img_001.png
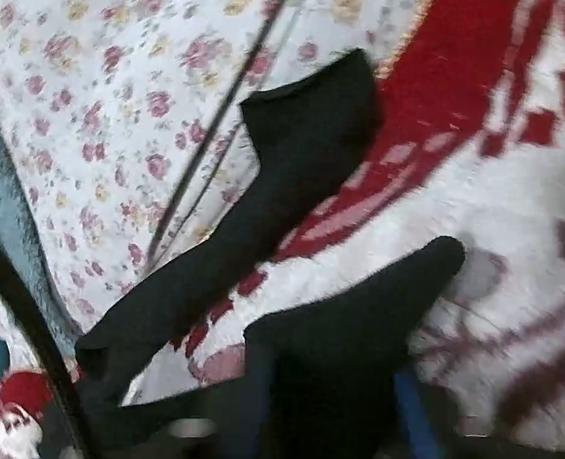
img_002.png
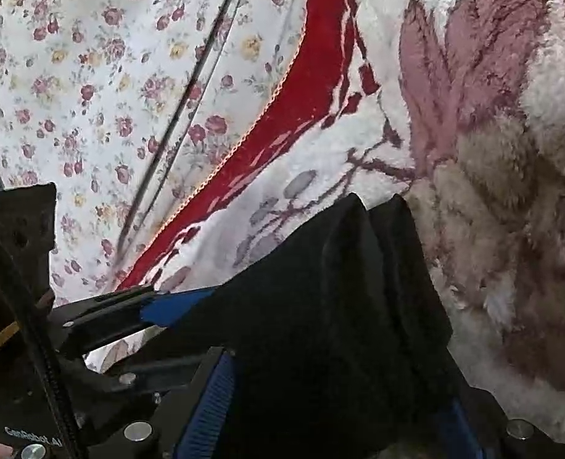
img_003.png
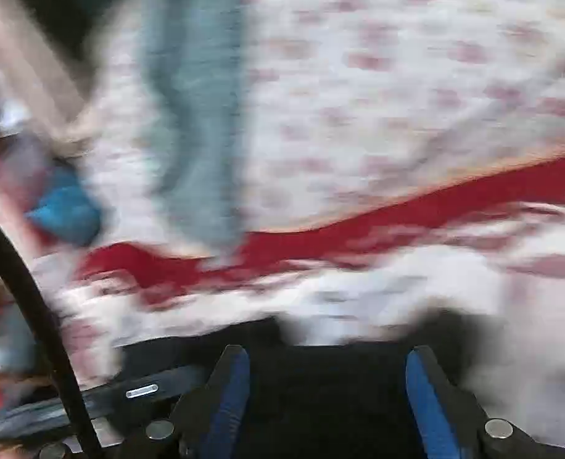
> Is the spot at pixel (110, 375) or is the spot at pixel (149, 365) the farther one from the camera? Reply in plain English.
Comparing the spot at pixel (110, 375) with the spot at pixel (149, 365), the object at greater depth is the spot at pixel (110, 375).
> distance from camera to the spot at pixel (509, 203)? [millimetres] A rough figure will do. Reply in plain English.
The distance from the camera to the spot at pixel (509, 203) is 308 millimeters.
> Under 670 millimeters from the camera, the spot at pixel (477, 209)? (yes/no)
yes
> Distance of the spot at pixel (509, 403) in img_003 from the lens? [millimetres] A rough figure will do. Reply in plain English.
Seen from the camera, the spot at pixel (509, 403) in img_003 lies at a depth of 165 millimeters.
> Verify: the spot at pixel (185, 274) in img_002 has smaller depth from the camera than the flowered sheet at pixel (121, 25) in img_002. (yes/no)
yes
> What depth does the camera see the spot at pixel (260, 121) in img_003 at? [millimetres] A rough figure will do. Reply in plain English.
The range from the camera to the spot at pixel (260, 121) in img_003 is 566 millimeters.
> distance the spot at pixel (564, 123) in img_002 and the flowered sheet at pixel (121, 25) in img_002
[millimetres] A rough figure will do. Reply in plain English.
The spot at pixel (564, 123) in img_002 and the flowered sheet at pixel (121, 25) in img_002 sit about 544 millimeters from each other.
